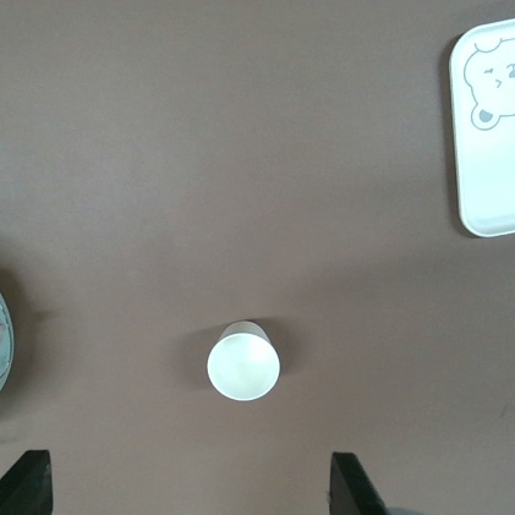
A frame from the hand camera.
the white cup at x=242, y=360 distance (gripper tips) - 34.0 cm.
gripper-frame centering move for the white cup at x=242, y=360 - Right: 3.3 cm and down: 3.2 cm.
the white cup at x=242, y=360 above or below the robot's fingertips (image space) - Above.
